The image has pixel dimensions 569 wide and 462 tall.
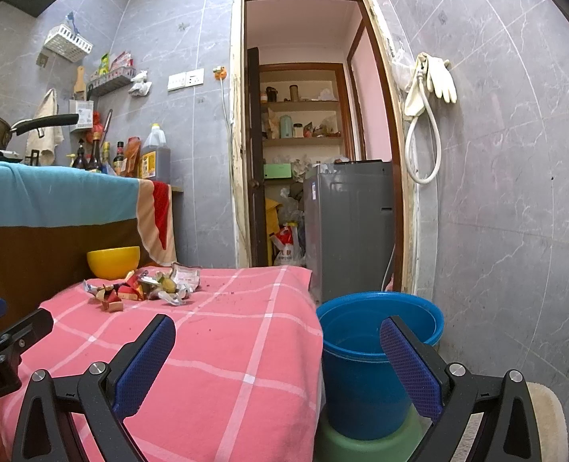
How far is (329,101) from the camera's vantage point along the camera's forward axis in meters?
2.10

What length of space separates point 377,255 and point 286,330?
1204 millimetres

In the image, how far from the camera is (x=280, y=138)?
84.65 inches

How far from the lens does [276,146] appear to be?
221.8cm

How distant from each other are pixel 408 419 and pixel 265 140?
221.7 cm

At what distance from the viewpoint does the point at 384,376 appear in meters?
0.32

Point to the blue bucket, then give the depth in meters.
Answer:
(361,361), 0.320 meters

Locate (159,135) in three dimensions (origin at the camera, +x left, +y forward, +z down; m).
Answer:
(0.459, 0.778, -0.360)

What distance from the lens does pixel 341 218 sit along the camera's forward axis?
131.5 cm

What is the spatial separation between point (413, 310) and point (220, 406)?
472 mm

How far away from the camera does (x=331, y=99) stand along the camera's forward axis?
82.91 inches

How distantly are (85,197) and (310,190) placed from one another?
1274 millimetres

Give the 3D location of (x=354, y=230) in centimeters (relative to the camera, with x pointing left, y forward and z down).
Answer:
(-38.9, 132.5, -0.4)

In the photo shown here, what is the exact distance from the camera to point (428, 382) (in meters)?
0.06

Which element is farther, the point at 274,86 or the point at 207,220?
the point at 274,86

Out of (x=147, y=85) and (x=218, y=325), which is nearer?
(x=218, y=325)

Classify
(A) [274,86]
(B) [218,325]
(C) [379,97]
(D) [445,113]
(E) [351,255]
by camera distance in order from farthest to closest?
(A) [274,86] → (C) [379,97] → (E) [351,255] → (D) [445,113] → (B) [218,325]

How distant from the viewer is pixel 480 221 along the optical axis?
636 mm
